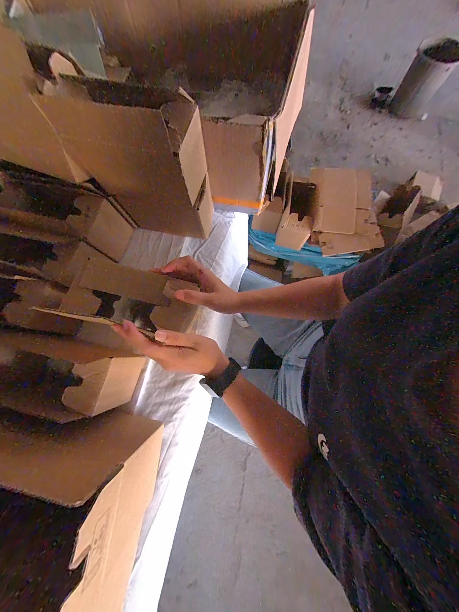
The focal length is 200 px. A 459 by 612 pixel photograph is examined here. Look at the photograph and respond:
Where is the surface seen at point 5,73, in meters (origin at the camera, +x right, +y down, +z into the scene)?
(-0.290, -0.301, 0.257)

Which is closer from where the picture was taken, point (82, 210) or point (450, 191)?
point (82, 210)

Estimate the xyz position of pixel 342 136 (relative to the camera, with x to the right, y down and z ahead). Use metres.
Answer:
(0.804, -1.201, 1.404)

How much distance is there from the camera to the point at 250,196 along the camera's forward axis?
1.513 ft

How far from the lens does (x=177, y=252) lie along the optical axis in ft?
1.646

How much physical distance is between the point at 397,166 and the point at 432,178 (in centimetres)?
24.0

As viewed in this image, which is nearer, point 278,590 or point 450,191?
point 278,590

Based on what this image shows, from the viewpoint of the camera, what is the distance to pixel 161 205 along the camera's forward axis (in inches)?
15.92

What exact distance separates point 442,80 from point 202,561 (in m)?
3.233

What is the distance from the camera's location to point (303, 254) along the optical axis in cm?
80.2

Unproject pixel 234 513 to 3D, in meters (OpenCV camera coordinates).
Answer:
(0.024, 0.963, 0.918)

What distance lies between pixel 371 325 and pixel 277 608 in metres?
1.343

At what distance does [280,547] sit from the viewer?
847mm

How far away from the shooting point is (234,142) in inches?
13.55

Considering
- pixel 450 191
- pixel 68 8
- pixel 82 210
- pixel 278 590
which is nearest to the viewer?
pixel 82 210

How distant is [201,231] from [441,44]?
89.22 inches

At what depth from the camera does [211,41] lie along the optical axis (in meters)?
0.465

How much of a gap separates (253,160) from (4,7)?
24.81 inches

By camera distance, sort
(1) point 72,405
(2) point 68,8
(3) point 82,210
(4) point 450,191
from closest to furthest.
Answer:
(1) point 72,405 < (3) point 82,210 < (2) point 68,8 < (4) point 450,191

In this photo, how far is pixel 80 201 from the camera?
0.390 meters

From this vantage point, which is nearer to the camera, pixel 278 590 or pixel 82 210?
pixel 82 210

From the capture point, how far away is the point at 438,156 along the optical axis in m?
1.401

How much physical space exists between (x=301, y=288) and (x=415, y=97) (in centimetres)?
213.5
